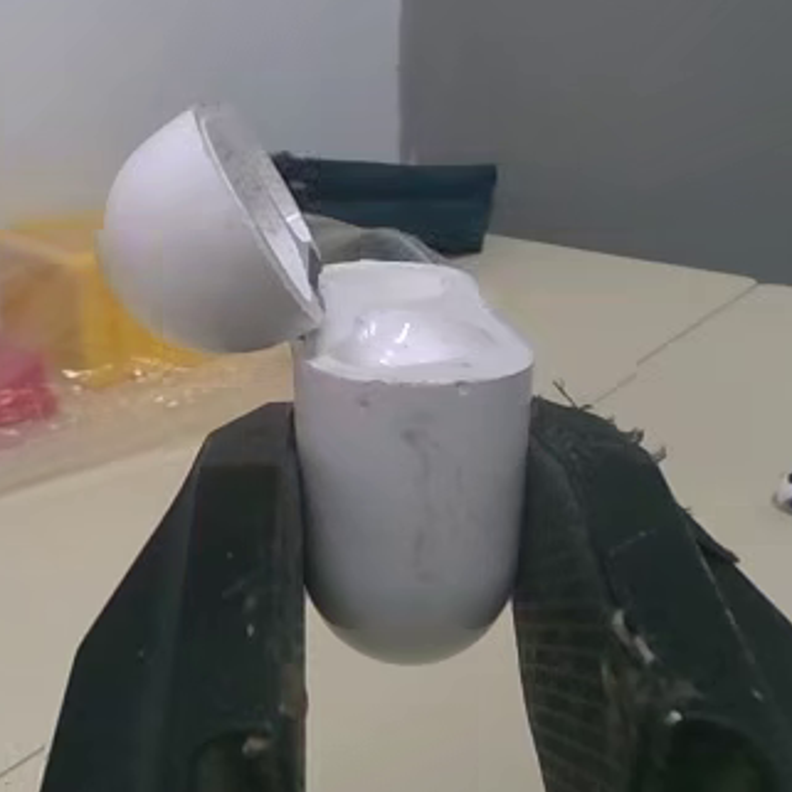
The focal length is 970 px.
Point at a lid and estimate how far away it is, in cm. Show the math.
Pixel: (208, 247)
Edges: (145, 143), (262, 346)
Apparent span = √((262 − 145)² + (346 − 143)²) = 234 px
True span ≈ 2.0 cm
Distance = focal length × true span ÷ apparent span = 970 × 2.0 ÷ 234 = 8.3 cm
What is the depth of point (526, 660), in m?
0.082
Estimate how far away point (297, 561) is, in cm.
7.6
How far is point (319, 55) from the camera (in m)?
0.868
